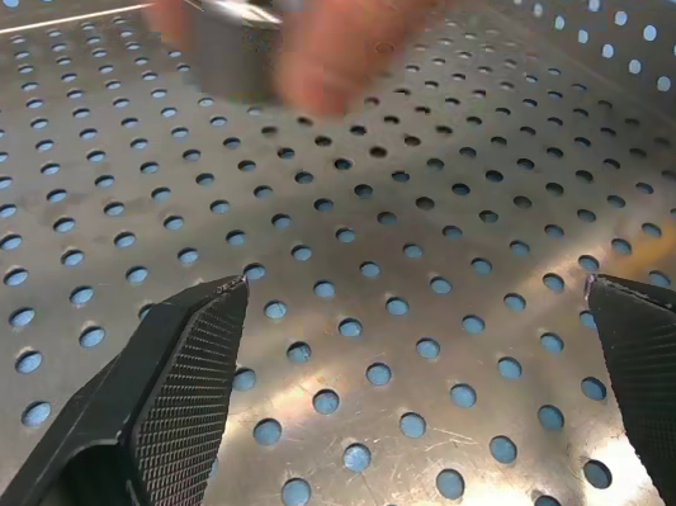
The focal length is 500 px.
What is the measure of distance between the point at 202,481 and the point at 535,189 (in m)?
0.159

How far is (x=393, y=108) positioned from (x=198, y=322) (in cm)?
16.6

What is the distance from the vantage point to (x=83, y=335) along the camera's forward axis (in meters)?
0.145

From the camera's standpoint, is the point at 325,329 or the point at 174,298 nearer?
the point at 174,298

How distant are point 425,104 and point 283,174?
7.6 centimetres

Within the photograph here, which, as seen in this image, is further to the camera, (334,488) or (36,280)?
(36,280)

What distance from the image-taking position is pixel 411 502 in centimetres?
12.0

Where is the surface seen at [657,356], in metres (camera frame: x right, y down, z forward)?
(0.050, 0.016, 0.077)

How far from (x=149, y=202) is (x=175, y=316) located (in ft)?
0.367

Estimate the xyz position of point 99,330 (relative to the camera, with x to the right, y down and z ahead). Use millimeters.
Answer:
(-68, 22, 146)

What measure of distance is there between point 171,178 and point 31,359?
0.076 metres

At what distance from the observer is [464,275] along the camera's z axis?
164 millimetres

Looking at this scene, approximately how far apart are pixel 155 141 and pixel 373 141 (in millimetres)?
86

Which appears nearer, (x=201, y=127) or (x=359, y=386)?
(x=359, y=386)

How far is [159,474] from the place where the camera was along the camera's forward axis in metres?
0.064

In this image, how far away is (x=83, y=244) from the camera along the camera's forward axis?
6.43 inches

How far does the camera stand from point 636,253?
172 millimetres

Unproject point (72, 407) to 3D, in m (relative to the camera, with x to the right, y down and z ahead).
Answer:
(-0.032, 0.019, 0.063)

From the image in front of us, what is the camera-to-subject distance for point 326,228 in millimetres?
174

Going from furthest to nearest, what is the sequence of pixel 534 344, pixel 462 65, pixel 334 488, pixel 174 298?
1. pixel 462 65
2. pixel 534 344
3. pixel 334 488
4. pixel 174 298

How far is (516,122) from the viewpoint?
0.215 metres

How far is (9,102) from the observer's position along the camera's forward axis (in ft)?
0.684

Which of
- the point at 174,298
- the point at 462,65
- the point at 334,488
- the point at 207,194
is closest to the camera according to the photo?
the point at 174,298
